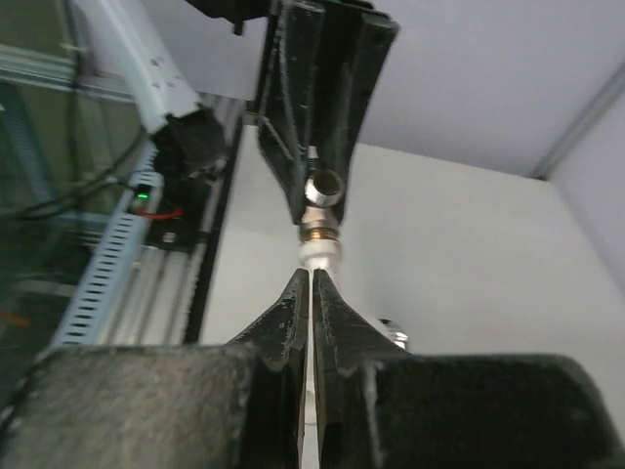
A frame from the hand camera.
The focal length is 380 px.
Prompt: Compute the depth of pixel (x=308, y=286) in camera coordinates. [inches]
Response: I'd say 4.9 inches.

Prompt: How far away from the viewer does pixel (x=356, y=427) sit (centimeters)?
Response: 4.2 centimeters, roughly.

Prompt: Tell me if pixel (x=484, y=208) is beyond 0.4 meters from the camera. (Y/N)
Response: Y

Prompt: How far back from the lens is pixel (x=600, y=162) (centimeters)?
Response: Estimated at 76.5 centimeters.

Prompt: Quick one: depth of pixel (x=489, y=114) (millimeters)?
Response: About 812 millimeters.

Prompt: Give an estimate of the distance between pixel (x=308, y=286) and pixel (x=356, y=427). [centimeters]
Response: About 8.4 centimeters apart.

